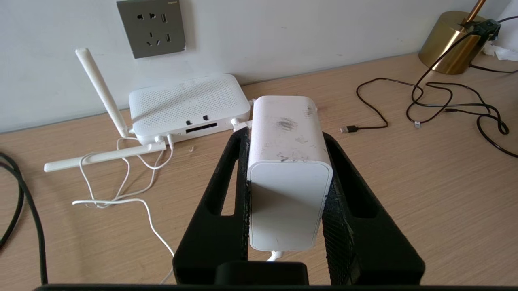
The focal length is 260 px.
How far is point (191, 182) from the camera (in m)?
0.394
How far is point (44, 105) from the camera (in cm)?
43.3
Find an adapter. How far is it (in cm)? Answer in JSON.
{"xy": [288, 169], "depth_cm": 9.1}
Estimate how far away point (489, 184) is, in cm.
41.2
